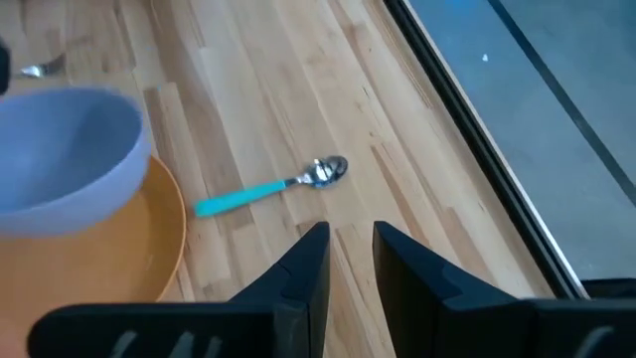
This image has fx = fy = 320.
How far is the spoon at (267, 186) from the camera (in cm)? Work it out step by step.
Physical size: about 19.7 cm
Edge pixels: (194, 206), (346, 166)
Size in the image = sqrt((346 - 194)^2 + (206 - 166)^2) = 157 px
Distance = focal length * physical size / size in the image = 320 * 19.7 / 157 = 40.2 cm
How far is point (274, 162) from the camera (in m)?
0.42
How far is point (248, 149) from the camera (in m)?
0.43
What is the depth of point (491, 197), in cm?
44.5
